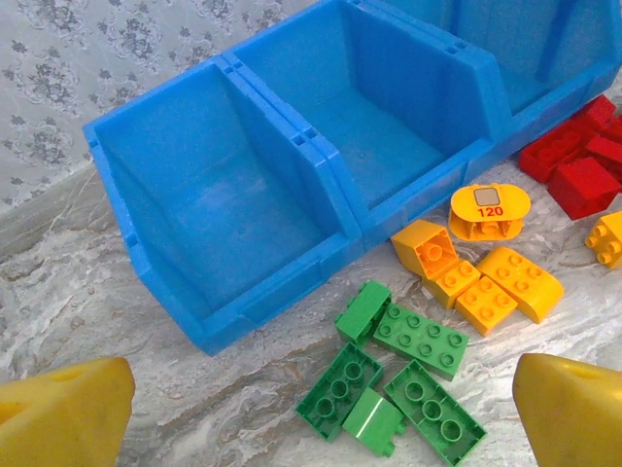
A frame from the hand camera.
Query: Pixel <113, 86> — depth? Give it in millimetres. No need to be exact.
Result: 492 mm
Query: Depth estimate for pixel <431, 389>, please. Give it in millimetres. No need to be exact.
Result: 268 mm
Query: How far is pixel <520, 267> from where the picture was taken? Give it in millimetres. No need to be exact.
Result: 298 mm
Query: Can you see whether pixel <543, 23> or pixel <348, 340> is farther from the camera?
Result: pixel <543, 23>
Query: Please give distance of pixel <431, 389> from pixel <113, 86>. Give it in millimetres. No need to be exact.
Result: 512 mm
